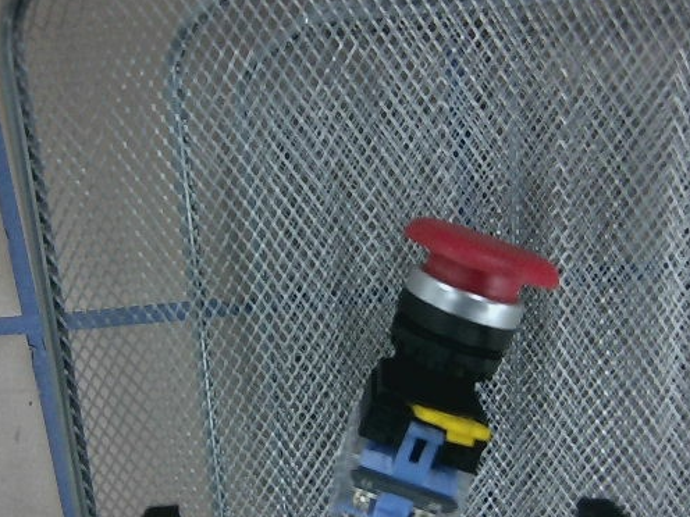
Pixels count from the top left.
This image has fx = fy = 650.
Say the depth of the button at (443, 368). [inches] about 7.7in
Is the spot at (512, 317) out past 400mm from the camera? no
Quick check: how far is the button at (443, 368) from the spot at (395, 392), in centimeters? about 1.8cm
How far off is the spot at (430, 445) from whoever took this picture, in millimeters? about 186mm
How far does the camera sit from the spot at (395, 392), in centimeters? about 18.6cm
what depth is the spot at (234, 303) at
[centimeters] about 33.4cm
